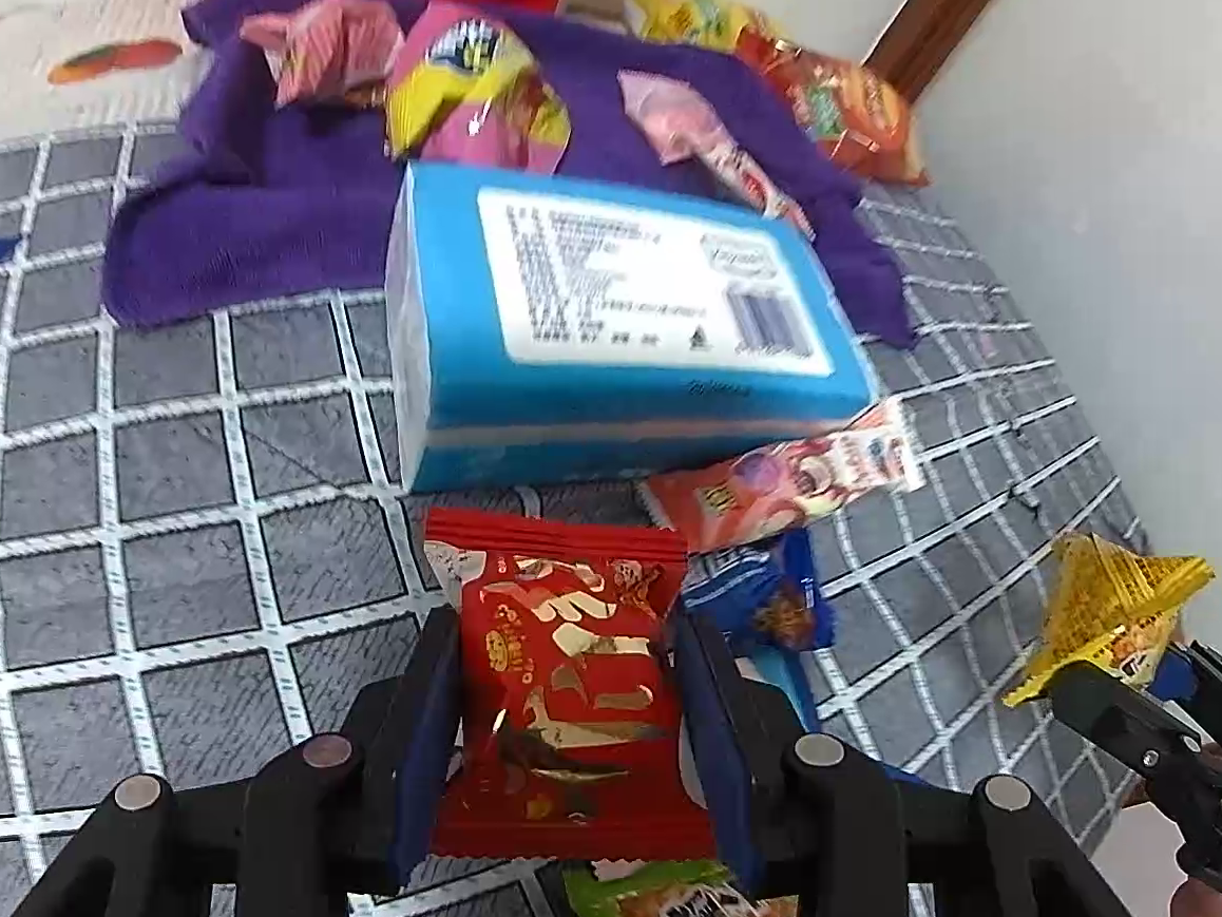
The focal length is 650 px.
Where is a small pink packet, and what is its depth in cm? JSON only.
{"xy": [331, 46], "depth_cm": 22.3}
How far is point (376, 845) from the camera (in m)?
0.063
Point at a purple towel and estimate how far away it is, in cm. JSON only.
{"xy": [279, 204], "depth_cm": 18.7}
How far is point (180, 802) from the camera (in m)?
0.067
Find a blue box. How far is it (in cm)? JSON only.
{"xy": [572, 327], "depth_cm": 17.1}
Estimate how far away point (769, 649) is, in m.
0.207
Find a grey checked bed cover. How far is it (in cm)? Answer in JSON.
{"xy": [168, 560], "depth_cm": 15.5}
